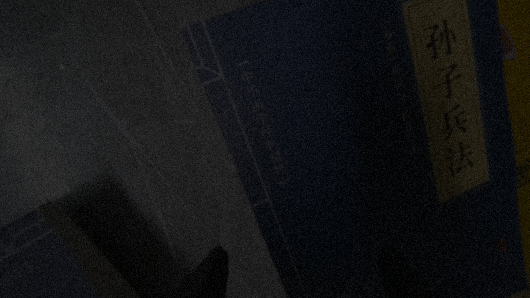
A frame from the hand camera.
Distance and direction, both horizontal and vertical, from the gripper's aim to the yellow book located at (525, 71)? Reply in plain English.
13.4 centimeters right and 5.6 centimeters up, then it's aligned.
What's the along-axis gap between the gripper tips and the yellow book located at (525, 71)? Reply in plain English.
7.3 centimeters.
